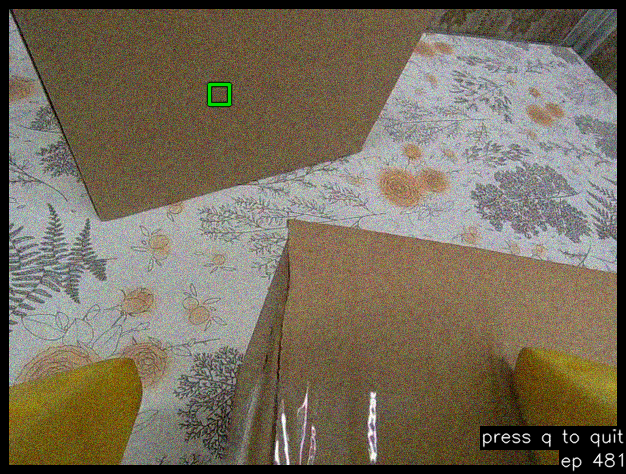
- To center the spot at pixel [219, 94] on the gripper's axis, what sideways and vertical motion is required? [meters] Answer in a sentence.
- The alignment correction needed for the spot at pixel [219, 94] in the gripper's frame is 0.058 metres left and 0.053 metres up.
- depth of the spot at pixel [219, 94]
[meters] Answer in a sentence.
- The photo places the spot at pixel [219, 94] at a depth of 0.210 metres.
